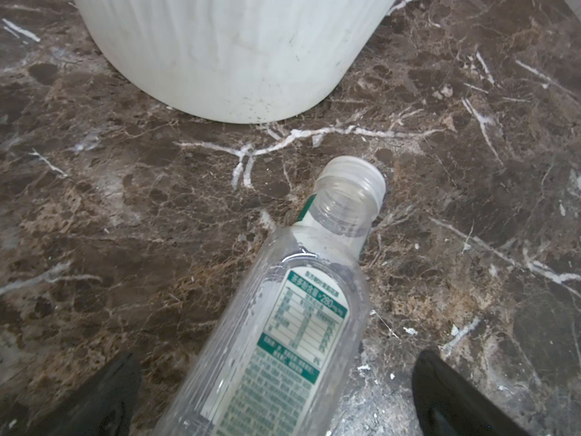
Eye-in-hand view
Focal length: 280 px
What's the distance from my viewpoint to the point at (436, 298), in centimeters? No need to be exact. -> ~20 centimeters.
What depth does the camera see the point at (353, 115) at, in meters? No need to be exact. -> ~0.23 meters.
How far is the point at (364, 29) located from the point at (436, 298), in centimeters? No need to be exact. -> ~17 centimeters.
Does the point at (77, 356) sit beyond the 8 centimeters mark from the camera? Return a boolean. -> True
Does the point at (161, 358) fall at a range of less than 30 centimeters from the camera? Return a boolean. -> True
